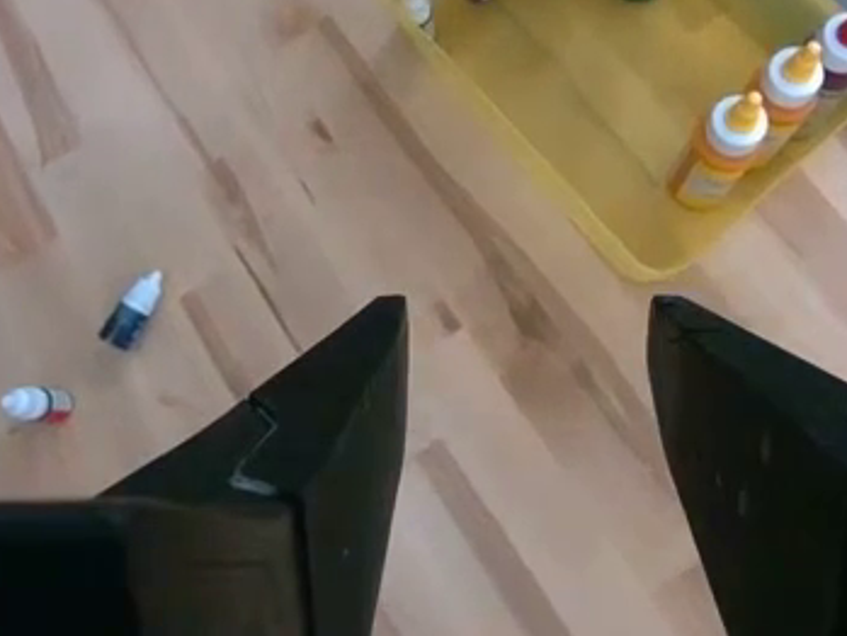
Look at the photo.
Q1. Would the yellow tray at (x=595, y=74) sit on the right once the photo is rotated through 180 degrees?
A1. No

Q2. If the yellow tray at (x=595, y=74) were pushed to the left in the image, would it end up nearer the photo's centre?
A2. Yes

